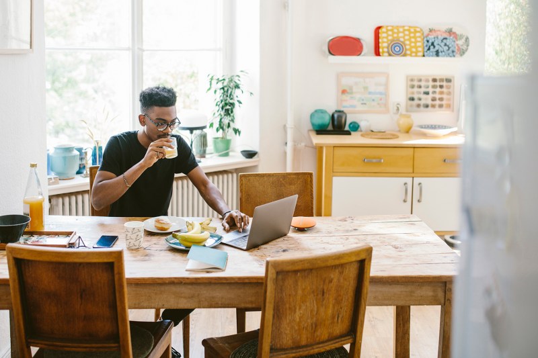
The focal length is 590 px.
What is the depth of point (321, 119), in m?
4.355
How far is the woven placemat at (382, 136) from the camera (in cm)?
423.2
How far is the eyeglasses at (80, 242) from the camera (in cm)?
211.1
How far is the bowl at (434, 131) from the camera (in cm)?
429.3
